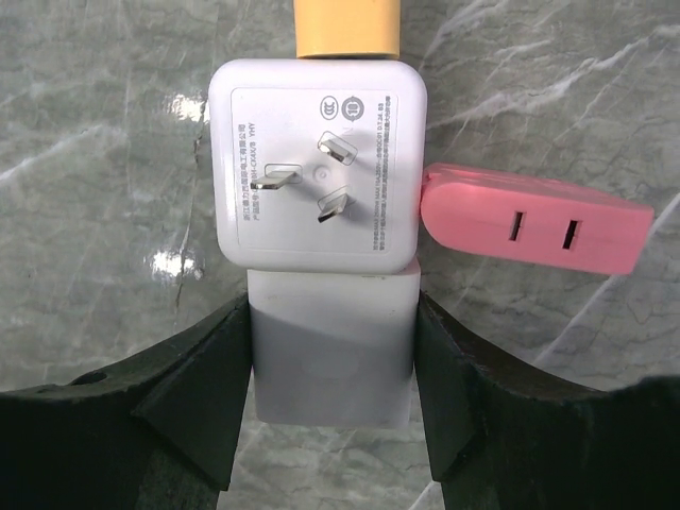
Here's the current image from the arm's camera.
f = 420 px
In this picture, how far from the camera is the surface at <17, 219>? It's roughly 20.1 cm from the lens.
How much distance separates the camera from the surface at <497, 99>? About 15.7 cm.
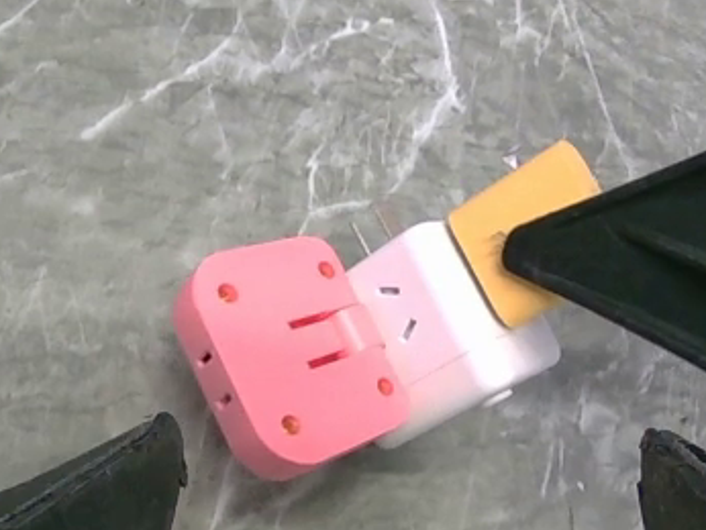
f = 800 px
In this picture, how far from the camera is the surface at <329, 369>? It's roughly 22.8 cm from the lens.
How much distance separates the camera from the surface at <441, 337>? About 23.7 cm.
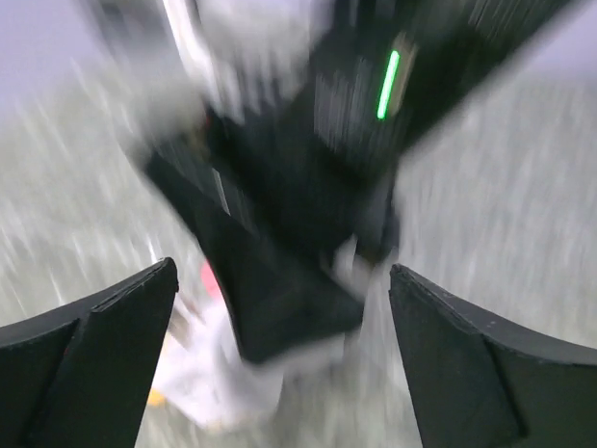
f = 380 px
In this picture, how far from the camera is the surface at <103, 343>? It's roughly 9.4 cm from the lens.
How much distance separates the camera from the surface at <261, 309>? About 16.3 cm.
